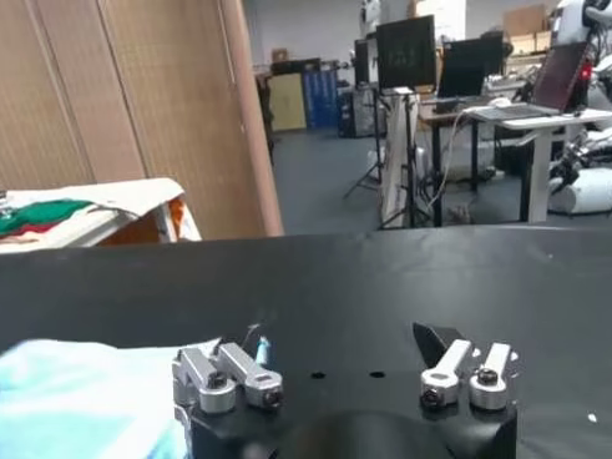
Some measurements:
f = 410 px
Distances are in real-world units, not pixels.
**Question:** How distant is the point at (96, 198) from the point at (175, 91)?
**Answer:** 92 cm

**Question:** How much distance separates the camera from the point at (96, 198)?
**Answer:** 113 cm

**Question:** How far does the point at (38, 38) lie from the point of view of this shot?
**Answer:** 199 cm

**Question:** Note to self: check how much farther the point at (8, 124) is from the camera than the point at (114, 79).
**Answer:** 35 cm

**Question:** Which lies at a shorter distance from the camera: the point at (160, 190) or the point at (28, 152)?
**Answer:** the point at (160, 190)

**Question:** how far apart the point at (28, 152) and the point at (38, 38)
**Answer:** 59 cm

